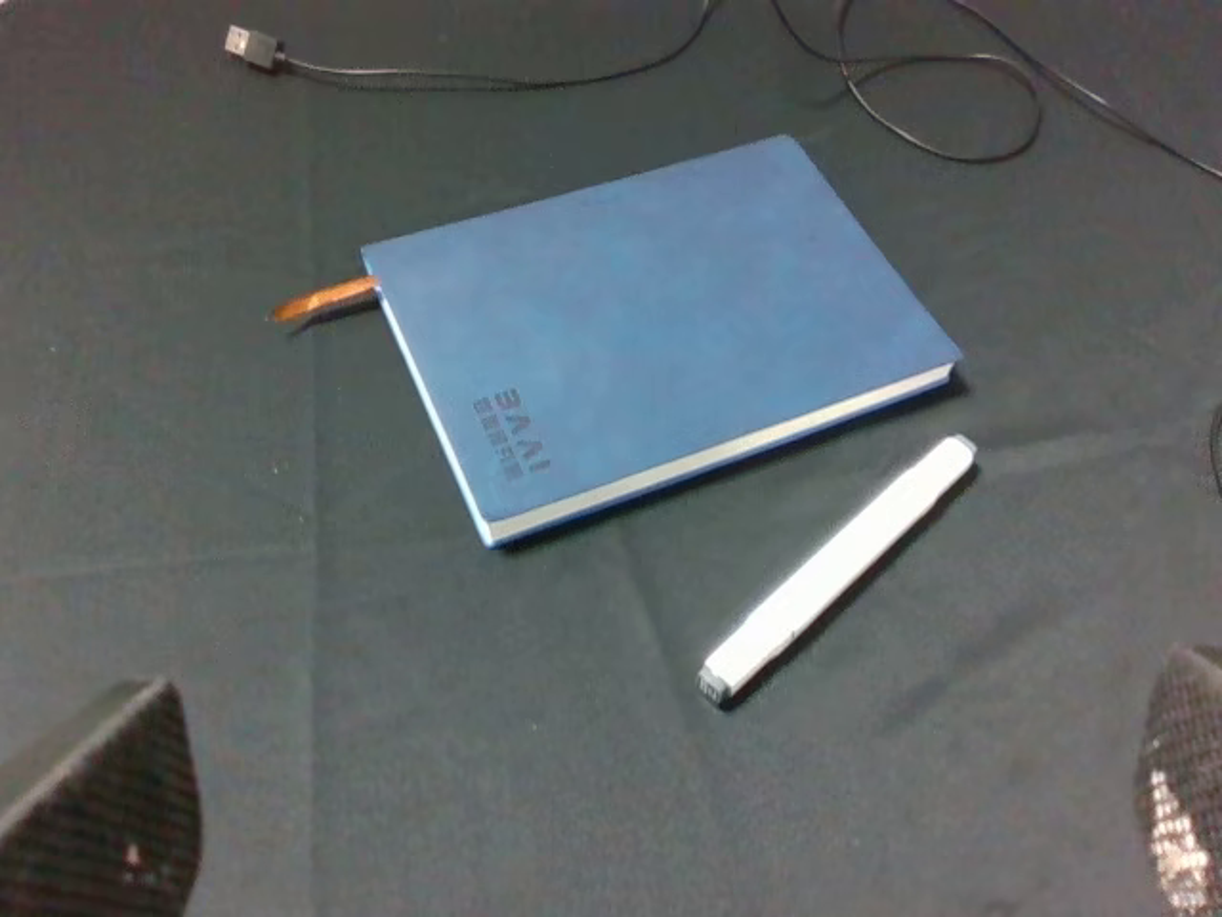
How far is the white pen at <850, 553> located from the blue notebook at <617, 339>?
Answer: My estimate is 12.6 centimeters.
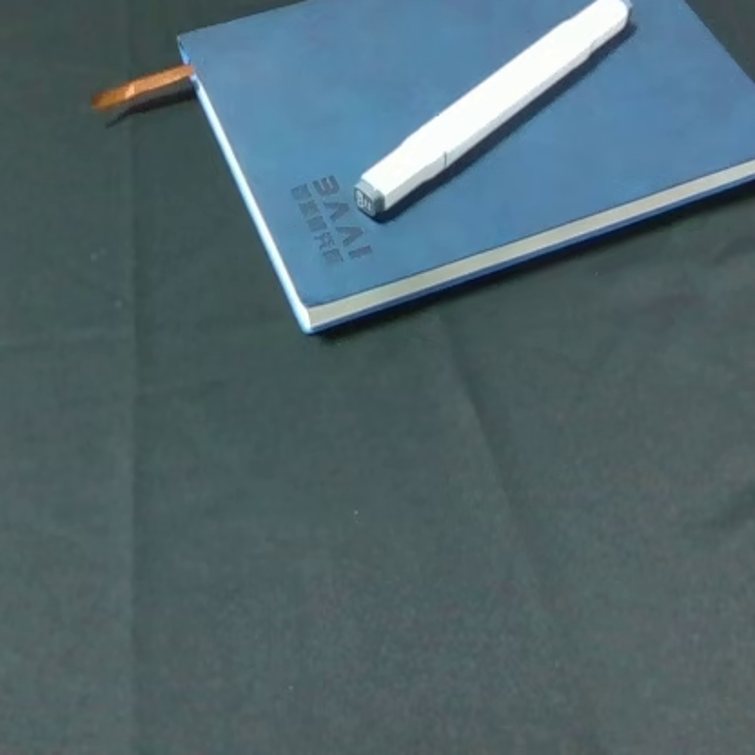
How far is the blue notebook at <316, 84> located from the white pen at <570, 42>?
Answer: My estimate is 10.3 centimeters.
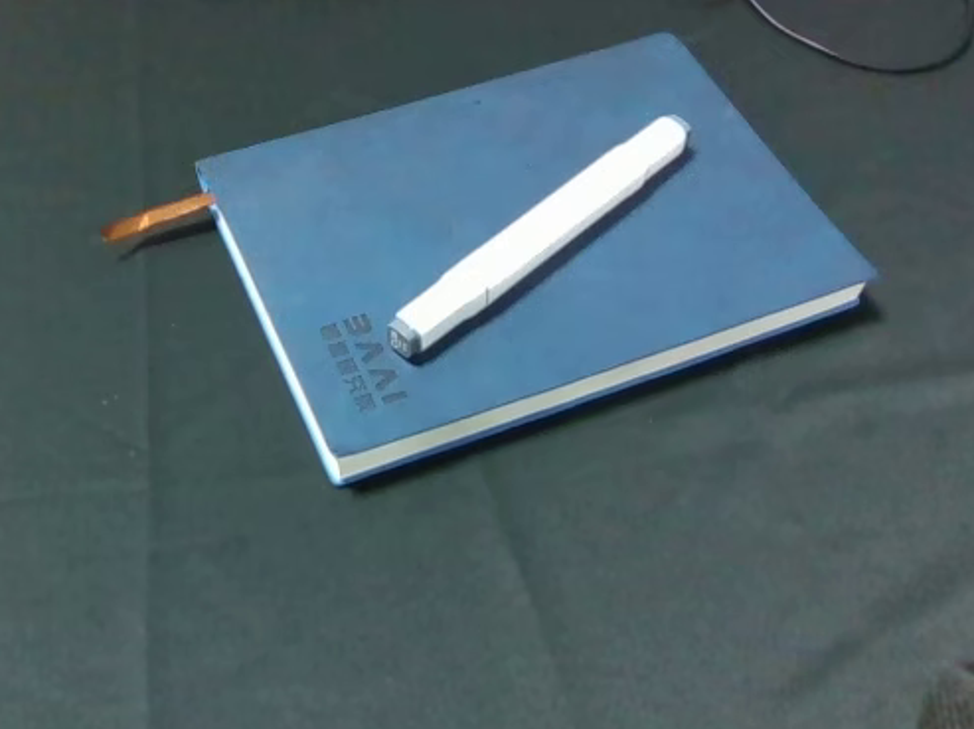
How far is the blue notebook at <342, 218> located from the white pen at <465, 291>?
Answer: My estimate is 6.5 centimeters.
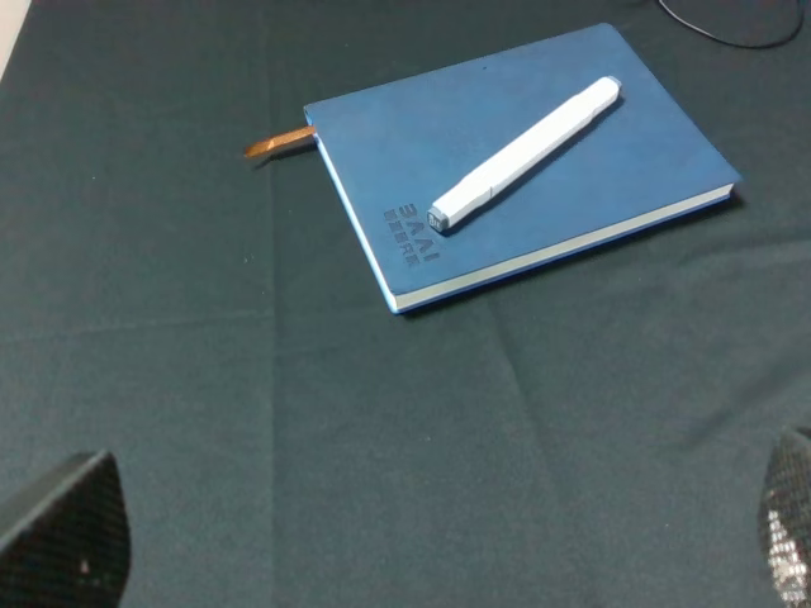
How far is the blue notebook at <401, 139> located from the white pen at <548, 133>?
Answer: My estimate is 8.4 centimeters.
